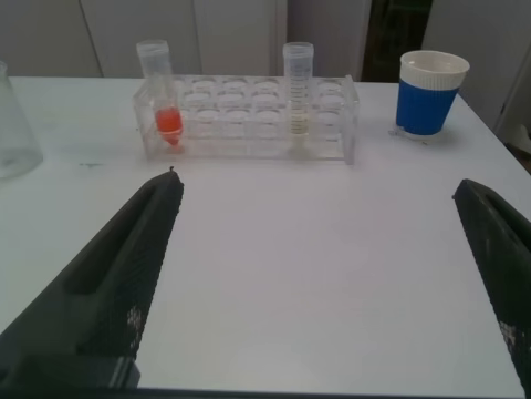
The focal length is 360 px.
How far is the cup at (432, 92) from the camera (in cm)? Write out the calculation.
Physical span ≈ 10.6 cm
Opposite edges: (429, 136), (435, 51)
Span in pixels = √((435 - 429)² + (136 - 51)²) = 85 px
Distance from the camera = focal length · physical span / span in pixels = 360 · 10.6 / 85 = 44.9 cm
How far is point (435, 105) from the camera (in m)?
0.424
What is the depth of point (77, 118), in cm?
49.8
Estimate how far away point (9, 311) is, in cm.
26.3
